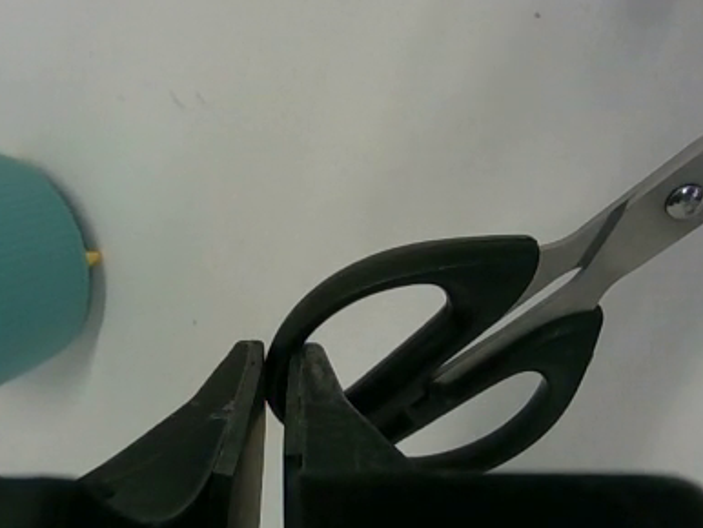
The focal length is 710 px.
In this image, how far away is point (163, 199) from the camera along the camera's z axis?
42.0 cm

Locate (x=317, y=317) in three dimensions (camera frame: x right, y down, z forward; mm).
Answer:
(-6, 10, 131)

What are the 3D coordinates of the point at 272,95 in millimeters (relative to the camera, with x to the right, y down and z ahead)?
(-42, -88, 374)

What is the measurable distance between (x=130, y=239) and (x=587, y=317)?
0.35 metres

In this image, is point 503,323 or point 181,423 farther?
point 503,323

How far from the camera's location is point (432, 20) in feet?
1.09

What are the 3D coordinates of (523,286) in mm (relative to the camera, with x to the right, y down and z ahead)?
(31, 4, 130)

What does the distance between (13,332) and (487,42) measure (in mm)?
287

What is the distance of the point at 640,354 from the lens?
0.33 metres

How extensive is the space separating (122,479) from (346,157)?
30.0 centimetres

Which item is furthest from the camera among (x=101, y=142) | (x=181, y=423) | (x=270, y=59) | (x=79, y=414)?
(x=79, y=414)

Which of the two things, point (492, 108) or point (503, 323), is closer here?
point (503, 323)

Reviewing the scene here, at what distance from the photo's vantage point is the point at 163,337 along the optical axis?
447 millimetres

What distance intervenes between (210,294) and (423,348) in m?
0.30

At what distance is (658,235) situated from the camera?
0.425ft

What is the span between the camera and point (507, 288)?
0.13 m

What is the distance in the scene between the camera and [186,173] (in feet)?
1.34

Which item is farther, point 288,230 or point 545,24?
point 288,230

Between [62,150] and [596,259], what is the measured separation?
0.39m

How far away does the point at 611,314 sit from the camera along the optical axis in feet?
1.09

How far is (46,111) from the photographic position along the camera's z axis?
440mm

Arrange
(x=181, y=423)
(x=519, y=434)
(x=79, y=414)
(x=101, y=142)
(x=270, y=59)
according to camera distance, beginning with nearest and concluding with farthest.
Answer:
(x=181, y=423)
(x=519, y=434)
(x=270, y=59)
(x=101, y=142)
(x=79, y=414)

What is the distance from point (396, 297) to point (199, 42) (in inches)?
6.85
